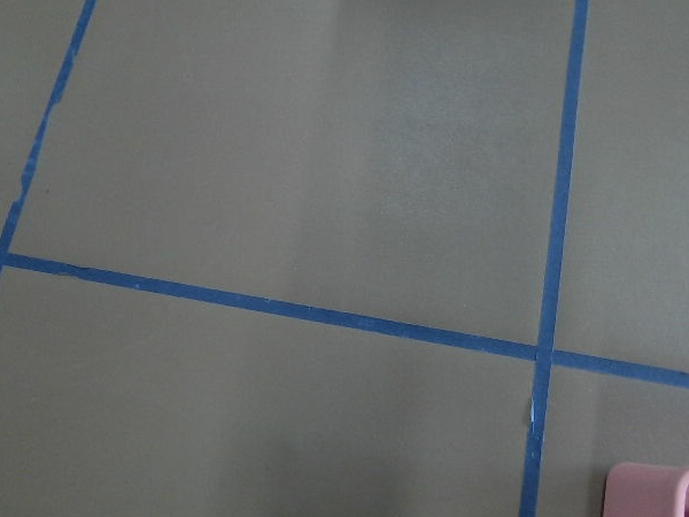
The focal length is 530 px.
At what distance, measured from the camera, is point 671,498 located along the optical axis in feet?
0.796

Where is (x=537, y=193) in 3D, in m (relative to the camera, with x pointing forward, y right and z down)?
(0.384, 0.140, -0.047)

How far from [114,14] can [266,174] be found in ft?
0.666

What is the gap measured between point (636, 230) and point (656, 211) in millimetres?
20

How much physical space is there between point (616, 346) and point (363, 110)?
0.810ft

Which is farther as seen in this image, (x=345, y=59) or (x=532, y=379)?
(x=345, y=59)

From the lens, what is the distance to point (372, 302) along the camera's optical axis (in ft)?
1.226

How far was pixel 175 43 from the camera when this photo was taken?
1.442 ft

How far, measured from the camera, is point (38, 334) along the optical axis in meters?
0.386

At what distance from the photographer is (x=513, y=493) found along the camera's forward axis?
0.337 metres

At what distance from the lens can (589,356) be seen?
354 millimetres

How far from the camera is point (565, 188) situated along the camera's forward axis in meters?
0.383

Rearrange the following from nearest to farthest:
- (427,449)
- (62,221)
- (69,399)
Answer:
(427,449), (69,399), (62,221)

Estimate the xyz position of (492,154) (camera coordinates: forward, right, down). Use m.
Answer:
(0.394, 0.109, -0.077)

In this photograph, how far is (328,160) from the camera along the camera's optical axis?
0.403 m

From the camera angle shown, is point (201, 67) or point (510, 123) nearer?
point (510, 123)

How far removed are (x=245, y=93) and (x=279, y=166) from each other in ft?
0.227

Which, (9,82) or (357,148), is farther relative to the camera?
(9,82)

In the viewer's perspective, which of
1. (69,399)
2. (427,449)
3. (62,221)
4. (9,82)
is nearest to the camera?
(427,449)

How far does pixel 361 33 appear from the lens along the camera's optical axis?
0.428 m

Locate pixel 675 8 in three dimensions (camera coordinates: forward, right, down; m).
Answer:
(0.412, 0.258, -0.195)

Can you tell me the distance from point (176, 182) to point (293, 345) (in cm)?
15.6

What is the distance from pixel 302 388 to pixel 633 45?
358 millimetres
